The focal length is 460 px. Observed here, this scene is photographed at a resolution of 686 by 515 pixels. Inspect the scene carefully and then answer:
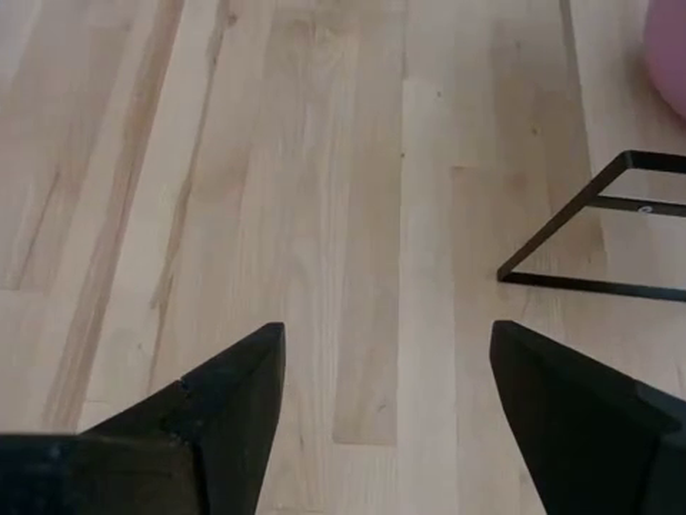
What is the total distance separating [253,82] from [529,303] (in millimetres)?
330

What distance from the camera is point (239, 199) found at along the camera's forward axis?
40.5cm

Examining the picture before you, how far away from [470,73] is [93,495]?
0.51 meters

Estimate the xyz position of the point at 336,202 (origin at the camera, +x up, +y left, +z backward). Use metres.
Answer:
(0.049, 0.006, -0.412)

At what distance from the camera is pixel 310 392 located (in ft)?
1.15

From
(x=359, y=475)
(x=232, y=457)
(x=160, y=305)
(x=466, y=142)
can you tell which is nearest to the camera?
(x=232, y=457)

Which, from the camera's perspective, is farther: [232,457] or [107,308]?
[107,308]

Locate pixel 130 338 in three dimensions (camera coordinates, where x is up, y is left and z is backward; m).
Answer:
(-0.062, 0.164, -0.354)

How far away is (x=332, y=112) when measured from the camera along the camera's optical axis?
448 mm

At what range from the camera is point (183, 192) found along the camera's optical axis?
404 millimetres

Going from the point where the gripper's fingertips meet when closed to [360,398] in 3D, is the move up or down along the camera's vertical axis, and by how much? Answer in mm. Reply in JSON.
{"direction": "down", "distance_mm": 88}

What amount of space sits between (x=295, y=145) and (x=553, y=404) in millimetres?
383

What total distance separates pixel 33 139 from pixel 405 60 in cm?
36.2

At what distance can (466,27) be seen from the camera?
504mm

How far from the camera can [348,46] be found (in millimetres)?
481

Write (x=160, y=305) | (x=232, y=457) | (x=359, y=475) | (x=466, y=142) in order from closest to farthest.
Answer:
1. (x=232, y=457)
2. (x=359, y=475)
3. (x=160, y=305)
4. (x=466, y=142)

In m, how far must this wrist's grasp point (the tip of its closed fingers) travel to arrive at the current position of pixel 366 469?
0.26

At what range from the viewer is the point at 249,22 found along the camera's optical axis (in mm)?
482

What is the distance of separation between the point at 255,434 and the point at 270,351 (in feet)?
0.05

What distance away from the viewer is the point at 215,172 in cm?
41.4

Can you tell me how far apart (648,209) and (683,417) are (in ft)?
0.81

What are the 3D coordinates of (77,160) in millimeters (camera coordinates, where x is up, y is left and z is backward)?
(85, 235, -407)

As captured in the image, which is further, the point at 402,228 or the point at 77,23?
the point at 77,23

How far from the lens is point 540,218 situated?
1.387 ft

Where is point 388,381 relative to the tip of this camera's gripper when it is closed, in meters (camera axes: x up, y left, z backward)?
(-0.077, -0.024, -0.249)

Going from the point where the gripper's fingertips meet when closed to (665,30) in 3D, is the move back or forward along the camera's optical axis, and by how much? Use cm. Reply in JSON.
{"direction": "forward", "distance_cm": 14.2}
